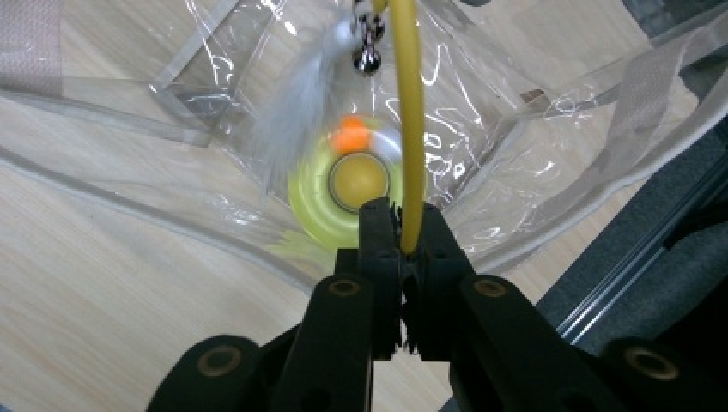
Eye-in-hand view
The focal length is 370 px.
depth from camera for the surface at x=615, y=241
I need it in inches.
43.4 inches

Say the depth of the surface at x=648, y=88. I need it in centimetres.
15.9 centimetres

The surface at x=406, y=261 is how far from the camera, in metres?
0.089 metres

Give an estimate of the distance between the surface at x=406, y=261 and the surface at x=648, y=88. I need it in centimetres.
14.7 centimetres

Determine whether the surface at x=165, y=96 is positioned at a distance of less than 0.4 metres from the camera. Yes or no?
Yes

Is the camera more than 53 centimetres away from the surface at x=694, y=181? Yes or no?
Yes

